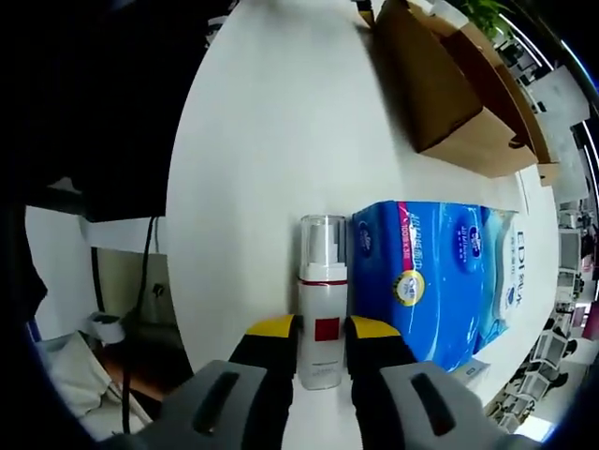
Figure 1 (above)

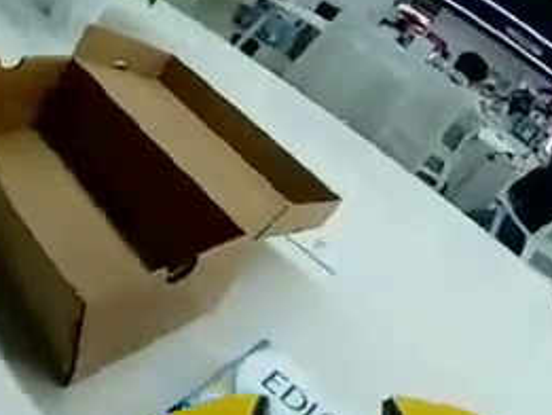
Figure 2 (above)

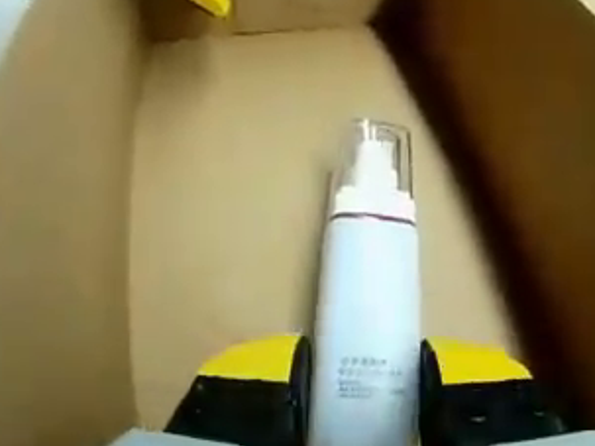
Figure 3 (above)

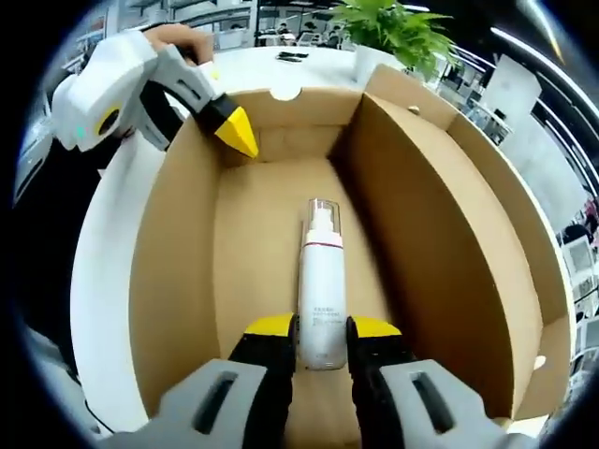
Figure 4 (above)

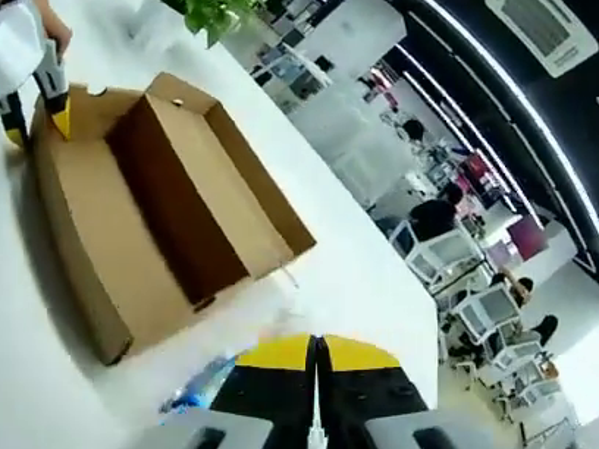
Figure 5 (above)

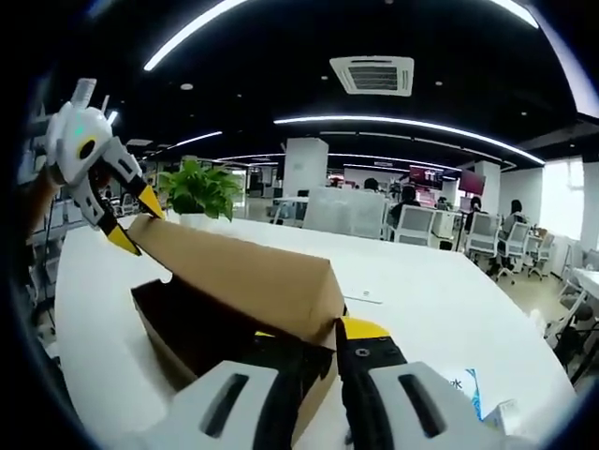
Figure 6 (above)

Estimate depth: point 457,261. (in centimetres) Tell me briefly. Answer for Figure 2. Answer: The distance between the lens and point 457,261 is 75 cm.
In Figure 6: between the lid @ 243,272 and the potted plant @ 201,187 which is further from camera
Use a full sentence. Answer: Comparing the potted plant @ 201,187 and the lid @ 243,272, the more distant object is the potted plant.
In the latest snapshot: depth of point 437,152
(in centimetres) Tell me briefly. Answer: Measured from the camera, point 437,152 is 428 cm away.
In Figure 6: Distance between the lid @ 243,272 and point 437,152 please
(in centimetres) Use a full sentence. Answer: The direct distance between the lid @ 243,272 and point 437,152 works out to 578 cm.
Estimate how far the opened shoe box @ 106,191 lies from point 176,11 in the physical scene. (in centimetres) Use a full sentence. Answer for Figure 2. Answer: From point 176,11 to the opened shoe box @ 106,191 it is 97 cm.
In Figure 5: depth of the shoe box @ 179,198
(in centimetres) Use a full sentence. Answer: Measured from the camera, the shoe box @ 179,198 is 35 cm away.
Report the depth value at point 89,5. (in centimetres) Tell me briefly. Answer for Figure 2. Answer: Point 89,5 appears at a camera distance of 75 cm.
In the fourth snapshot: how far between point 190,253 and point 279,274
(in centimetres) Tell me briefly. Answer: distance from point 190,253 to point 279,274 is roughly 7 cm
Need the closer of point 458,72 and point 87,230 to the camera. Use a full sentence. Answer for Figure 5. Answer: Between point 87,230 and point 458,72, the nearer to the camera turns out to be point 87,230.
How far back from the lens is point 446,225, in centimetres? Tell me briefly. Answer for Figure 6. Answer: The camera is separated from point 446,225 by 400 cm.
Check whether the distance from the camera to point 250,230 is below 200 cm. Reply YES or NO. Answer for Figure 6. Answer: YES
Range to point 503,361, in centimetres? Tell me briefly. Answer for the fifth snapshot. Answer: The depth of point 503,361 is 250 cm.
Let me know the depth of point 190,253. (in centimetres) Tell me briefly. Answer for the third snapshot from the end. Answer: Measured from the camera, point 190,253 is 11 cm away.
